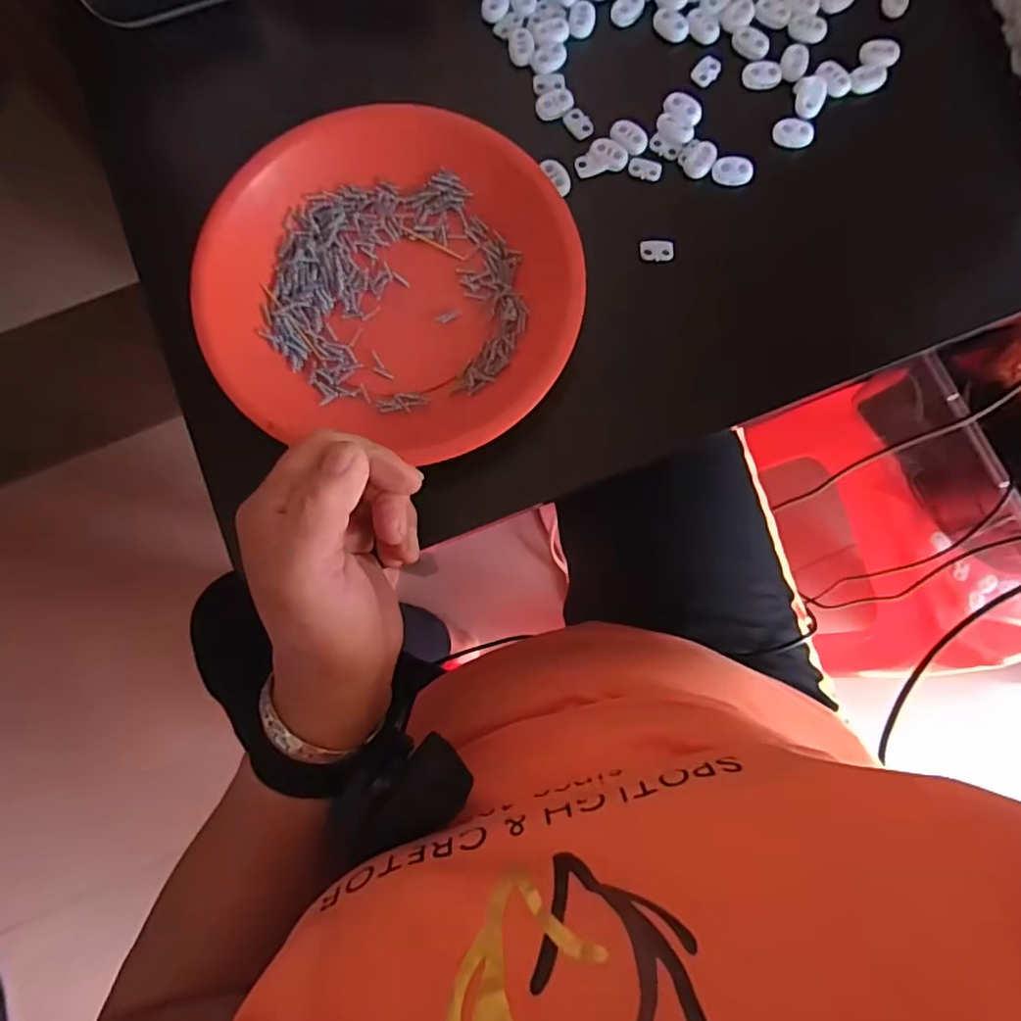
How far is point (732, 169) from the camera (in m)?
0.337
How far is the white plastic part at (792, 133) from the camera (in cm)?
34.5
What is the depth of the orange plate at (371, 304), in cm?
31.6
